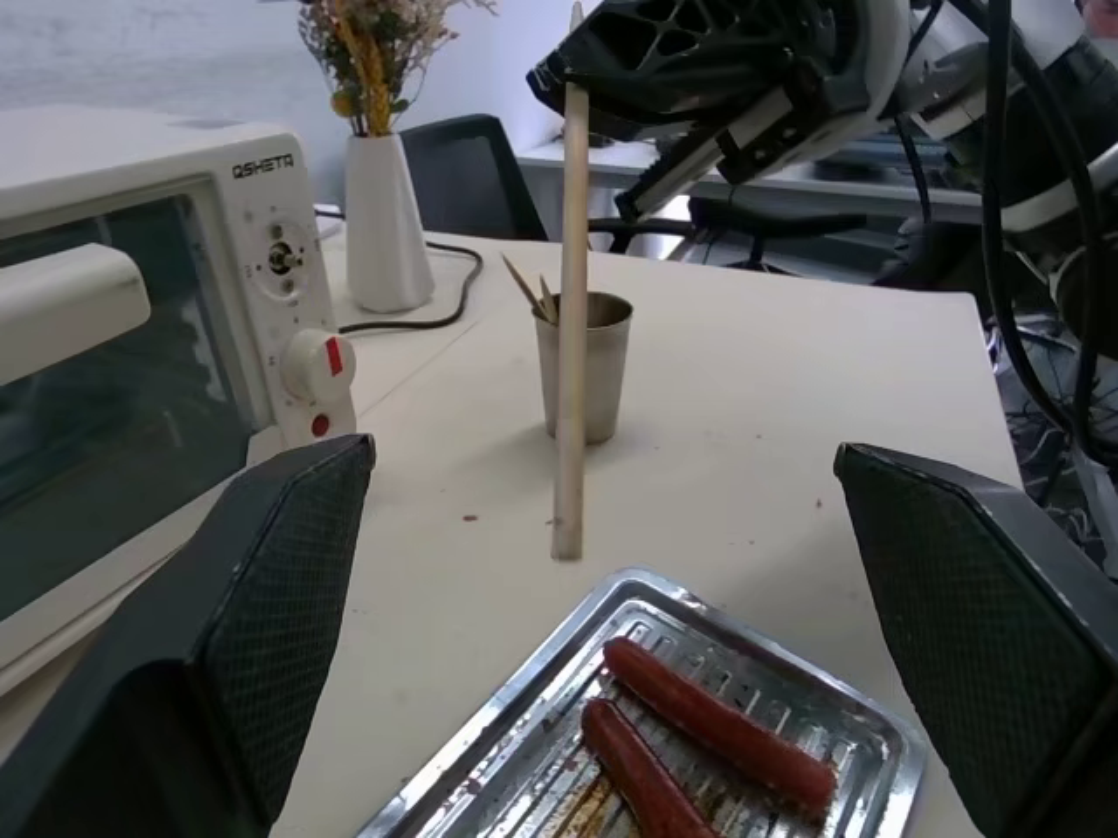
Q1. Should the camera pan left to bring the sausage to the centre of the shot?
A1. no

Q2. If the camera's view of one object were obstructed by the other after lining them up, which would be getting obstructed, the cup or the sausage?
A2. the cup

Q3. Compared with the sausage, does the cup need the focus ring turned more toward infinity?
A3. yes

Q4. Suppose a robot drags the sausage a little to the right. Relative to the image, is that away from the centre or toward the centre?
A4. away from the centre

